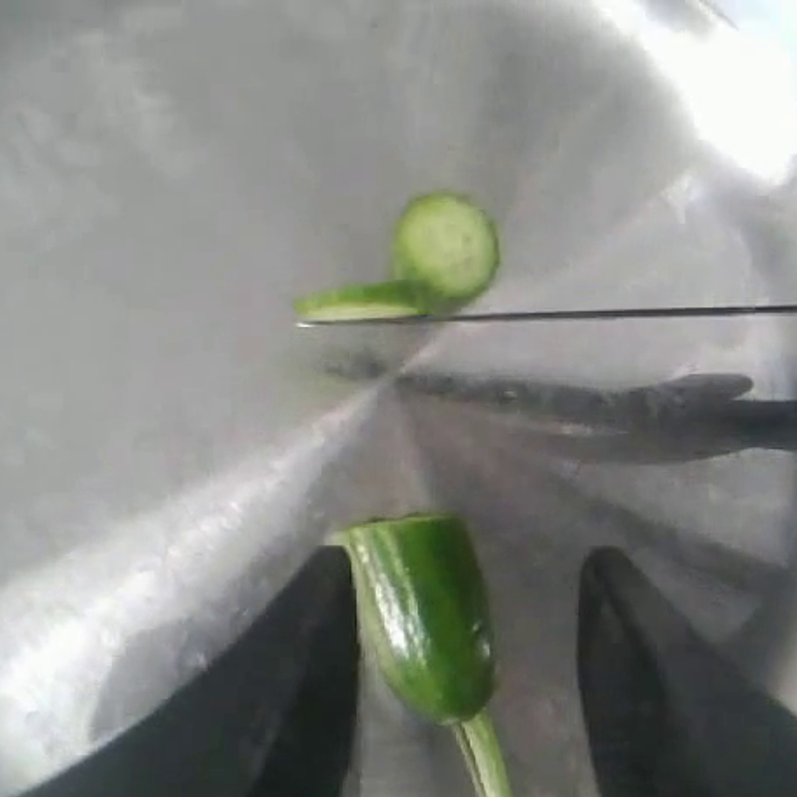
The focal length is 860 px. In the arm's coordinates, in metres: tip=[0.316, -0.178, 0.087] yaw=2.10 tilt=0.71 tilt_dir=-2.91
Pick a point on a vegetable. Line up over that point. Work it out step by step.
Vegetable: at (416, 572)
Spot straight below the gripper: (415, 621)
Error right in the image ≈ 0.000 m
Error up in the image ≈ 0.009 m
Image right, in the arm's axes = (cos(yaw), sin(yaw)) = (cos(2.10), sin(2.10)) = (-0.505, 0.863)
Image up, in the arm's axes = (-sin(yaw), cos(yaw)) = (-0.863, -0.505)
Move = error right × image right + error up × image up = 0.000 × (-0.505, 0.863) + 0.009 × (-0.863, -0.505) = (-0.008, -0.005) m
New position = tip + move = (0.316, -0.178) + (-0.008, -0.005) = (0.308, -0.183) m
Length of the move = √((-0.008)² + (-0.005)²) = 0.009 m
Lined up before the move (within 0.02 m)? 0.009 < 0.02, so yes
